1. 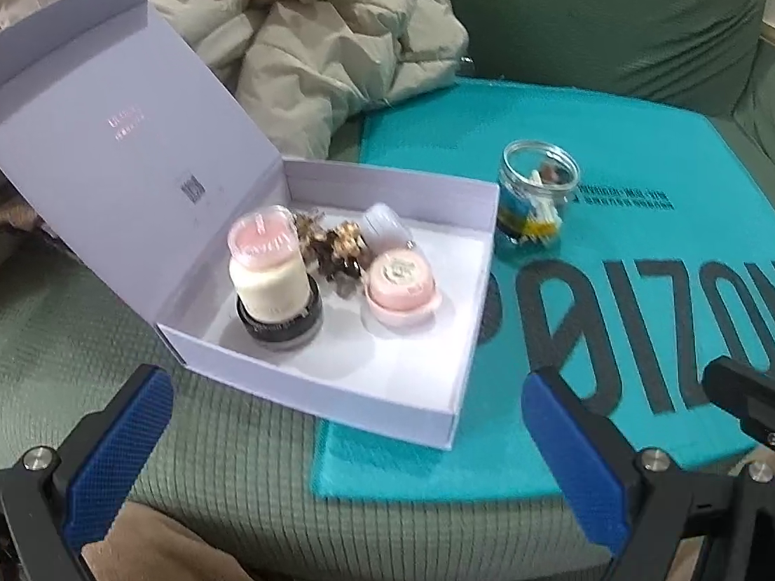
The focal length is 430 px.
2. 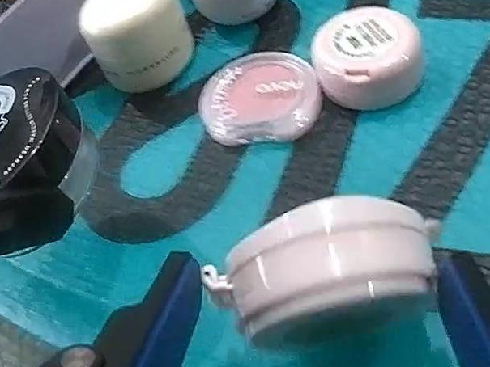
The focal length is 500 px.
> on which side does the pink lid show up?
Right.
